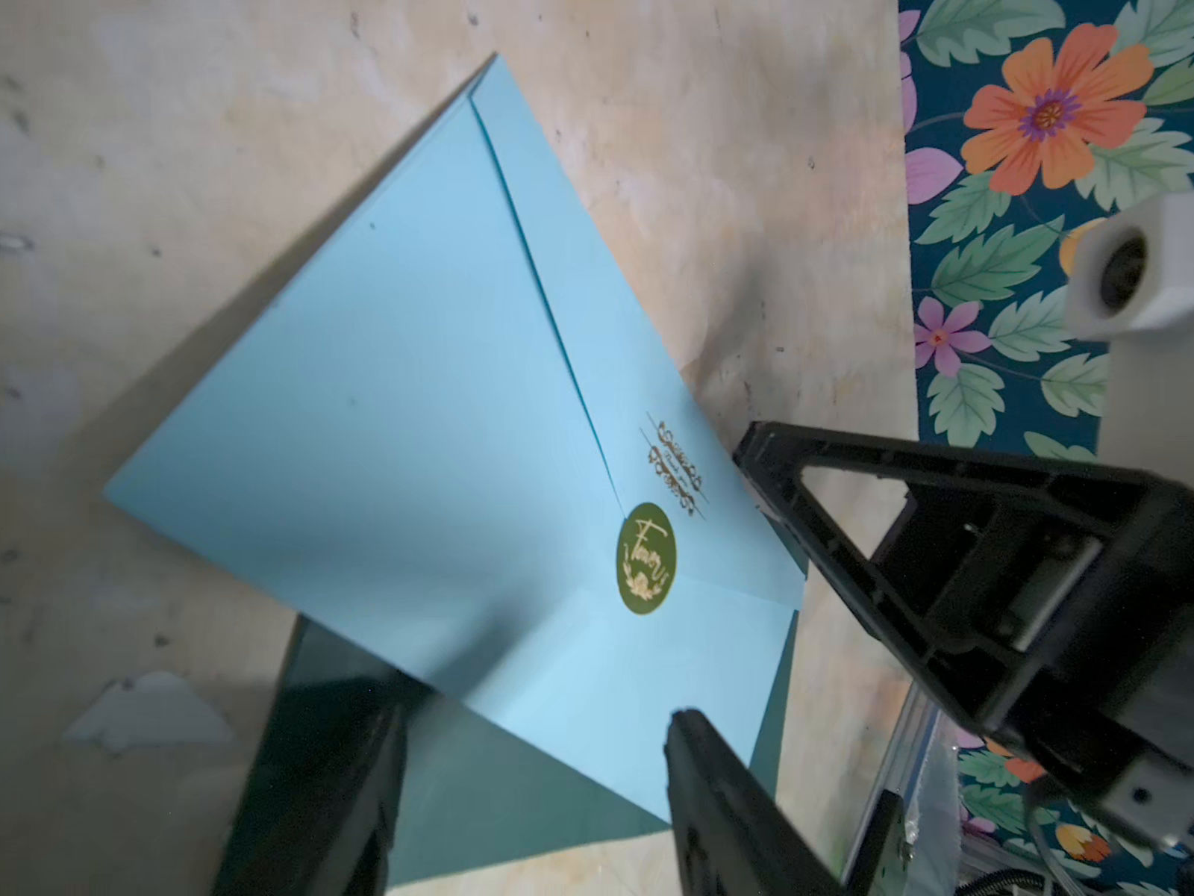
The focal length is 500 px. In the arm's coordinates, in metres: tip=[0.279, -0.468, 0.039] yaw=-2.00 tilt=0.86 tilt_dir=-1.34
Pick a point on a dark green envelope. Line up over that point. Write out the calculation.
Dark green envelope: pixel (494, 782)
Where the gripper would land: (486, 699)
Offset right in the image ≈ 0.003 m
Offset up in the image ≈ -0.019 m
Image right, in the arm's axes = (cos(yaw), sin(yaw)) = (cos(-2.00), sin(-2.00)) = (-0.416, -0.909)
Image up, in the arm's axes = (-sin(yaw), cos(yaw)) = (0.909, -0.416)
Move = offset right × image right + offset up × image up = 0.003 × (-0.416, -0.909) + (-0.019) × (0.909, -0.416) = (-0.019, 0.005) m
Goal = tip + move = (0.279, -0.468) + (-0.019, 0.005) = (0.260, -0.463) m
Length of the move = √((-0.019)² + 0.005²) = 0.01965 m
Lined up already (within 0.02 m)? 0.01965 < 0.02, so yes
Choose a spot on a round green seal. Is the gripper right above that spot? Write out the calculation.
Round green seal: pixel (645, 561)
Where the gripper would land: (486, 699)
Offset right in the image ≈ 0.058 m
Offset up in the image ≈ 0.020 m
Image right, in the arm's axes = (cos(yaw), sin(yaw)) = (cos(-2.00), sin(-2.00)) = (-0.416, -0.909)
Image up, in the arm's axes = (-sin(yaw), cos(yaw)) = (0.909, -0.416)
Move = offset right × image right + offset up × image up = 0.058 × (-0.416, -0.909) + 0.020 × (0.909, -0.416) = (-0.006, -0.061) m
Goal = tip + move = (0.279, -0.468) + (-0.006, -0.061) = (0.273, -0.529) m
Length of the move = √((-0.006)² + (-0.061)²) = 0.061 m
Lined up (within 0.02 m)? 0.061 ≥ 0.02, so no
